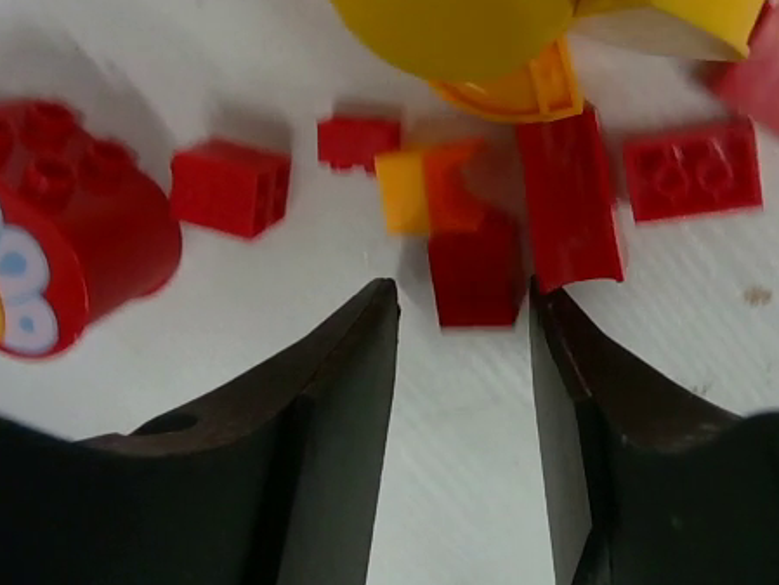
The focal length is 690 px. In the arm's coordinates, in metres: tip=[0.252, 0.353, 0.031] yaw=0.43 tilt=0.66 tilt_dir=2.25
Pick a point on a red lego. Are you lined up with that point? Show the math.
Red lego: pixel (51, 228)
Spot straight below the gripper: (463, 291)
Gap right in the picture ≈ -0.077 m
Gap up in the picture ≈ 0.019 m
Picture right, in the arm's axes = (cos(yaw), sin(yaw)) = (cos(0.43), sin(0.43)) = (0.909, 0.417)
Picture up, in the arm's axes = (-sin(yaw), cos(yaw)) = (-0.417, 0.909)
Move = gap right * picture right + gap up * picture up = -0.077 * (0.909, 0.417) + 0.019 * (-0.417, 0.909) = (-0.078, -0.015) m
Target = tip + move = (0.252, 0.353) + (-0.078, -0.015) = (0.174, 0.338) m
Distance to move = sqrt((-0.078)^2 + (-0.015)^2) = 0.079 m
Lined up (within 0.02 m)? 0.079 >= 0.02, so no
